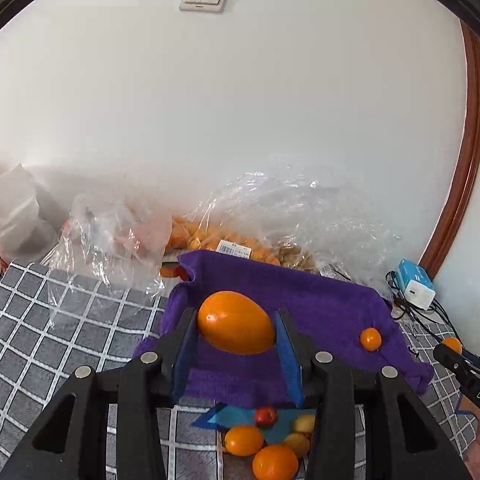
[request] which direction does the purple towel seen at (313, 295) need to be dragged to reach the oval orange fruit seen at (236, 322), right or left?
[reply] Left
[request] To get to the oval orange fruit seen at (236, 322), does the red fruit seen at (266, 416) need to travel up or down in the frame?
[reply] Up
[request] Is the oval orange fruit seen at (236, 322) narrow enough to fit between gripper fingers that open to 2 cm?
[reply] No
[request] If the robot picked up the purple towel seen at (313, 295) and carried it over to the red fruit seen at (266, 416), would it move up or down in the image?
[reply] Down
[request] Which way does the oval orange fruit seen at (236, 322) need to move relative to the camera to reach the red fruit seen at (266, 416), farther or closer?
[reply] Farther
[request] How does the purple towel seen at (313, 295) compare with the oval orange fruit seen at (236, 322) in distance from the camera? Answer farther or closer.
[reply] Farther
